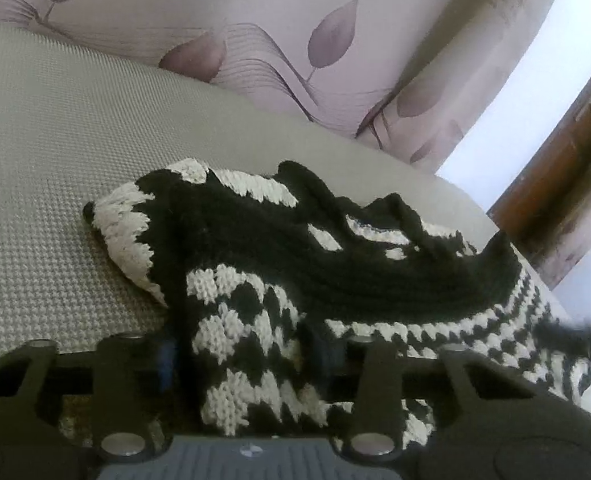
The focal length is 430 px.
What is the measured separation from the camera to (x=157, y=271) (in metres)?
0.14

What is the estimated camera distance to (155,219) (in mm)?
150

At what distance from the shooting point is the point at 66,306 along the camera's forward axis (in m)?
0.13

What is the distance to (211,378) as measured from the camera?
0.11 metres

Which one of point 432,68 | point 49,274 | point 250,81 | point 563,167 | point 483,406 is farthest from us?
point 563,167

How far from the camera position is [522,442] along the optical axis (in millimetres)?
58

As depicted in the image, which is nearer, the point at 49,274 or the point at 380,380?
the point at 380,380

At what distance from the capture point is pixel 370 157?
517 millimetres

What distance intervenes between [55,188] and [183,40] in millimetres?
220

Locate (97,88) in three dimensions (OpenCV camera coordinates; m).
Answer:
(-0.132, -0.102, 0.250)

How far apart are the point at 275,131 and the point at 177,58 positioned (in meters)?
0.11

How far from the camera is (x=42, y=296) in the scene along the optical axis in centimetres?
12.6

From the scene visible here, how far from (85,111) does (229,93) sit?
7.43 inches

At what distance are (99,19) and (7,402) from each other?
12.02 inches

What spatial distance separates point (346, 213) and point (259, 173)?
0.235 feet

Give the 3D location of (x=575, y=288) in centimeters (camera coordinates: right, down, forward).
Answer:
(119.7, 21.6, 150.1)

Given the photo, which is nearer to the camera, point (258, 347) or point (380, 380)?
point (380, 380)

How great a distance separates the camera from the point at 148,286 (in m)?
0.14

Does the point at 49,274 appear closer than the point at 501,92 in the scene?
Yes

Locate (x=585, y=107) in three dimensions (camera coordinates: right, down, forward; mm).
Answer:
(806, -344, 919)

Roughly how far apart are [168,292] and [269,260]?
41 millimetres

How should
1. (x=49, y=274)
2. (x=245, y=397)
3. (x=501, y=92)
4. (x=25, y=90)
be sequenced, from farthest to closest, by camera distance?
1. (x=501, y=92)
2. (x=25, y=90)
3. (x=49, y=274)
4. (x=245, y=397)

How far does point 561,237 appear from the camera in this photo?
4.082ft
